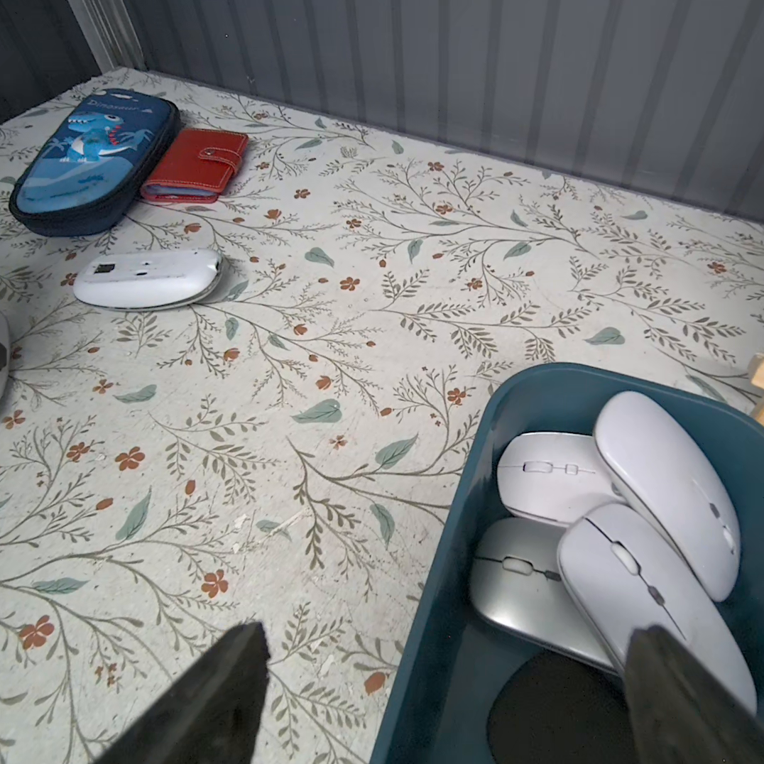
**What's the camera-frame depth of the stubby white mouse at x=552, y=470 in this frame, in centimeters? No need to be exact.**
approx. 28 centimeters

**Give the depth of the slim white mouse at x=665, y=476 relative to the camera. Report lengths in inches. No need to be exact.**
approx. 10 inches

